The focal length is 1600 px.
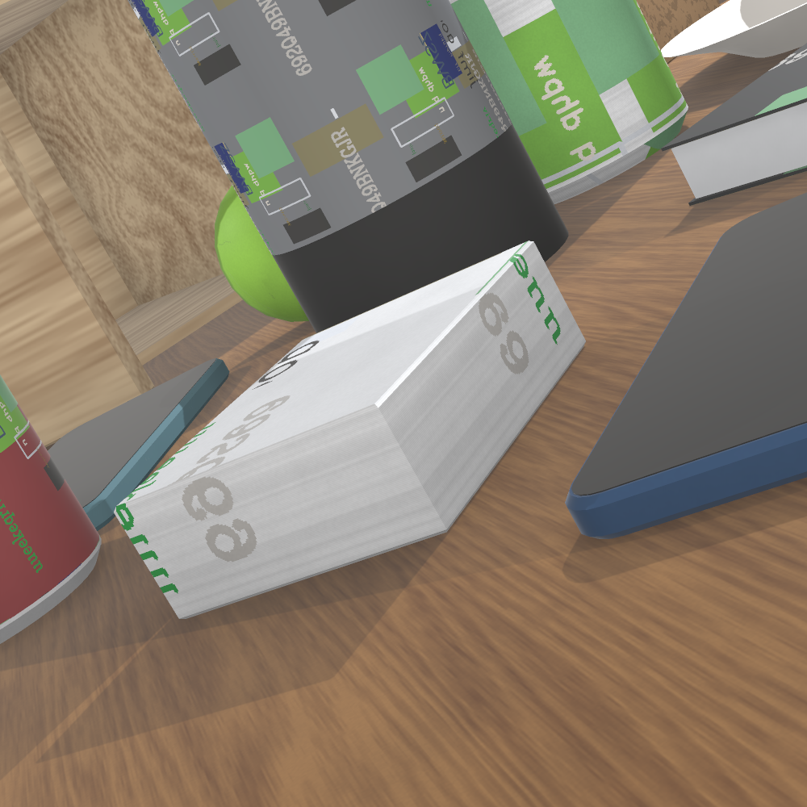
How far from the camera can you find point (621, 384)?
0.331 meters

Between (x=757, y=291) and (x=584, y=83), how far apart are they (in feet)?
0.859

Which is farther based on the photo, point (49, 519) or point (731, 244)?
point (49, 519)

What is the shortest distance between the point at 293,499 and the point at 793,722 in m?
0.149

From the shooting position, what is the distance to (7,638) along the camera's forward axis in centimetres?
40.0

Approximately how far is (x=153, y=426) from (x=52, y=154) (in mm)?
496

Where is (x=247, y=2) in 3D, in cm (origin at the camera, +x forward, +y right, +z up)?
(46.0, -4.5, 11.5)

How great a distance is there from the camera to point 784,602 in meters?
0.205

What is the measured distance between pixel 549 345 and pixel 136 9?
0.203 m

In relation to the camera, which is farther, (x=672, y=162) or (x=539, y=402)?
(x=672, y=162)

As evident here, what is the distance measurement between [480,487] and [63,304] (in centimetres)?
36.1

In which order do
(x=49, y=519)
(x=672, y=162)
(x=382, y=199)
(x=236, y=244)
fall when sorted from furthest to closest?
(x=236, y=244)
(x=672, y=162)
(x=382, y=199)
(x=49, y=519)

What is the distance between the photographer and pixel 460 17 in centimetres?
55.8

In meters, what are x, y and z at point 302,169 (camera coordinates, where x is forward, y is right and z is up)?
(0.474, -0.030, 0.070)

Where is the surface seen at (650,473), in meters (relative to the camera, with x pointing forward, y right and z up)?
(0.248, 0.038, -0.011)

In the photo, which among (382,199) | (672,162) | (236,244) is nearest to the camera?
(382,199)

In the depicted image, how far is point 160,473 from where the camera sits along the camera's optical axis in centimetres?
33.8

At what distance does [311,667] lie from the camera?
0.271 meters

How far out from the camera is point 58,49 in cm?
91.1

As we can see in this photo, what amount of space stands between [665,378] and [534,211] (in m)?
0.212

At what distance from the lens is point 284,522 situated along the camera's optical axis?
314 mm

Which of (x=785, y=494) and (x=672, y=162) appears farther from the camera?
(x=672, y=162)

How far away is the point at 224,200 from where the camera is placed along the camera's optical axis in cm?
59.3
